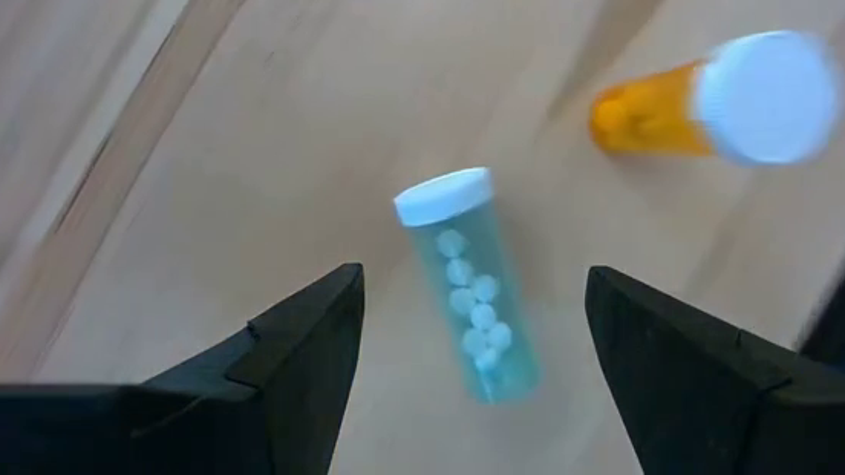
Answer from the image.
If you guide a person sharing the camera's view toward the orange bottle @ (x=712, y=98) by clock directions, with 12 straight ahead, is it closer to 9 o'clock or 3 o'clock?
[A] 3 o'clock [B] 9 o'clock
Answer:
[A] 3 o'clock
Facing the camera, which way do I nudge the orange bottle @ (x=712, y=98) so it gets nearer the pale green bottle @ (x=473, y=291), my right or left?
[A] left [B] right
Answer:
[B] right
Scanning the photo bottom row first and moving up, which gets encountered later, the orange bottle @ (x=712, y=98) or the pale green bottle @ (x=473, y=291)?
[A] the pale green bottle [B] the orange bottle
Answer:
[B] the orange bottle
